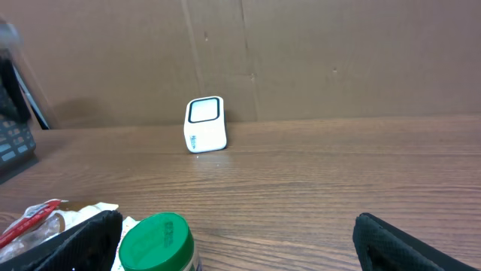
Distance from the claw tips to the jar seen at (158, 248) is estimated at 15.8 centimeters.
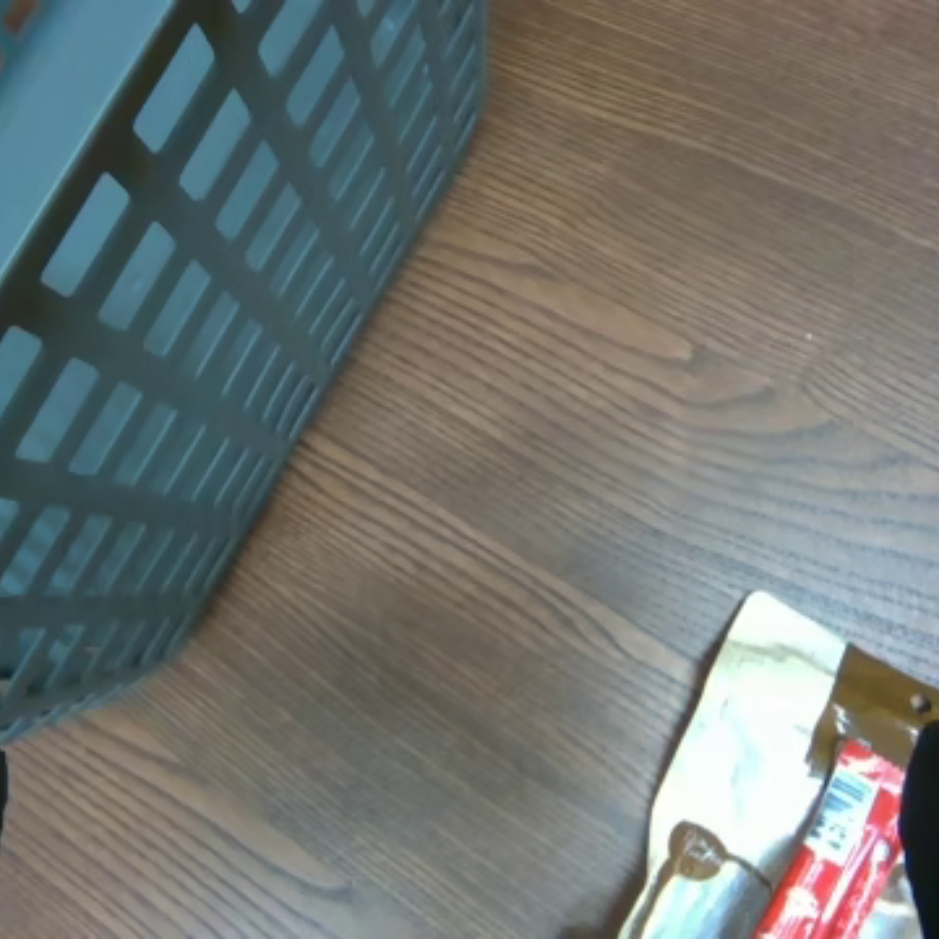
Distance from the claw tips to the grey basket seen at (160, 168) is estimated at 14.4 centimeters.
